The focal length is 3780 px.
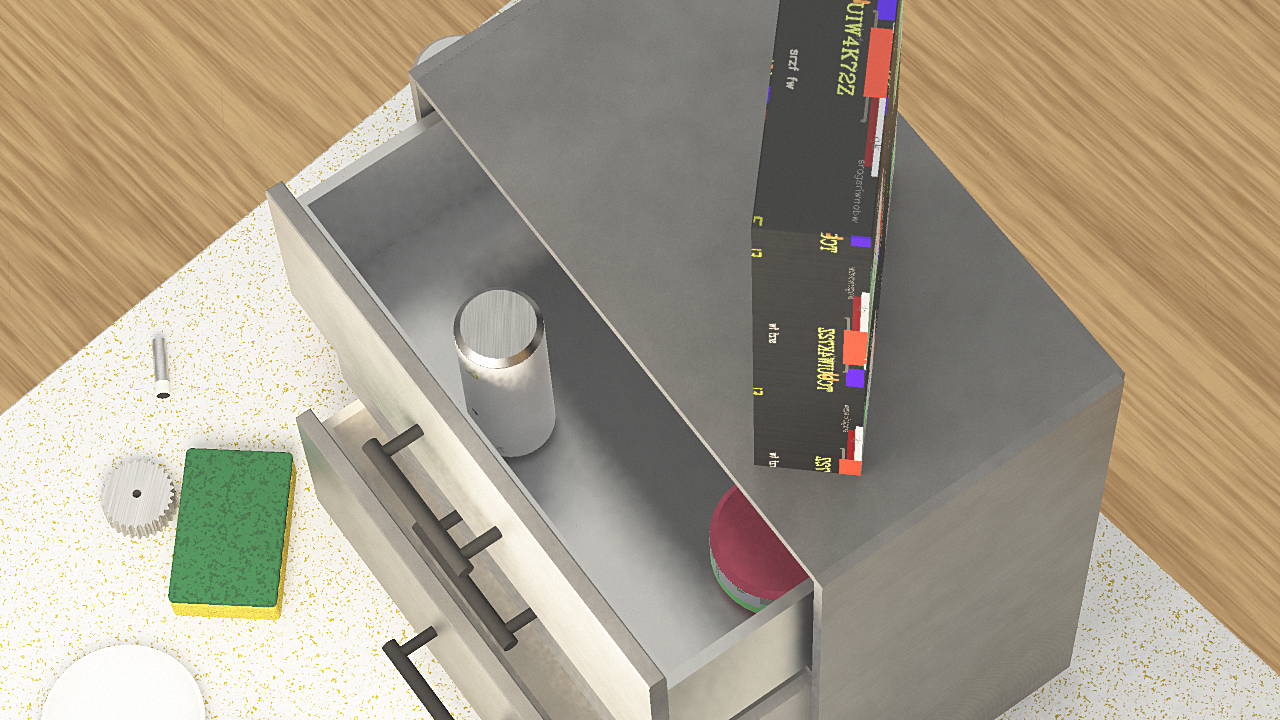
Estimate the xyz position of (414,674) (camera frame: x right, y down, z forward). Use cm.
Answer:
(-14.9, 20.7, 249.2)

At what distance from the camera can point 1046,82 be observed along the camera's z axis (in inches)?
138.65

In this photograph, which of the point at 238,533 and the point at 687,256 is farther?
the point at 238,533

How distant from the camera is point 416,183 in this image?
233.6 cm

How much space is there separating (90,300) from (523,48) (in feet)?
4.157

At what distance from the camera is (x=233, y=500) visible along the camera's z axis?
8.562ft

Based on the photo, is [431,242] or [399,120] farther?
[399,120]

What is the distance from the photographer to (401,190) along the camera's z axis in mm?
2330

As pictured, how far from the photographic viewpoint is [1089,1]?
3558mm

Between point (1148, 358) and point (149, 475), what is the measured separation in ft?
3.634

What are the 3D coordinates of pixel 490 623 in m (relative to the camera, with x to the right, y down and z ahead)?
(-0.093, 0.164, 2.348)

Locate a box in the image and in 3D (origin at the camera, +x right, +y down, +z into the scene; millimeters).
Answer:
(822, 229), at (91, -65, 1884)

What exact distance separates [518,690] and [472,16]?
4.186ft

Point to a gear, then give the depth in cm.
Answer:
[138,499], 262.3 cm

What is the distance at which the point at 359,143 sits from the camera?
2763mm

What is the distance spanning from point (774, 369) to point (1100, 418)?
25.2 cm

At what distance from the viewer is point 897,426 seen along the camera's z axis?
84.83 inches

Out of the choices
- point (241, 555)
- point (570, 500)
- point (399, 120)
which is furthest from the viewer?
point (399, 120)

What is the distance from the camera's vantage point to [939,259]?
220.0cm
